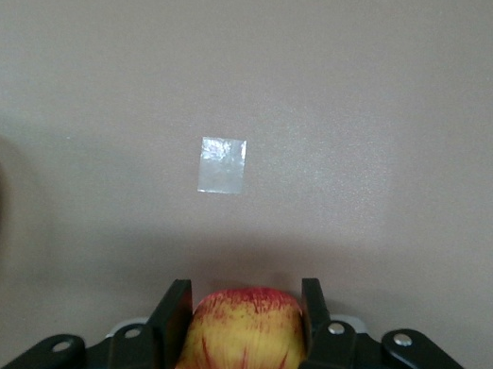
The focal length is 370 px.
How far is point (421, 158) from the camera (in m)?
0.201
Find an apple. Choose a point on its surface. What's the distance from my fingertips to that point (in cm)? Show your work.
Where the fingertips would meet: at (246, 299), depth: about 16.4 cm
Apple: at (244, 338), depth: about 11.8 cm
Ahead = object depth - fingertip depth = 11.8 - 16.4 = -4.6 cm
Right of the fingertips: about 0.2 cm
Down from the fingertips: about -0.4 cm
Straight-line distance = sqrt(ahead^2 + right^2 + down^2) = sqrt((-4.6)^2 + 0.2^2 + (-0.4)^2) = 4.6 cm
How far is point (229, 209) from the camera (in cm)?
19.7
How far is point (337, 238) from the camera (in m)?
0.196
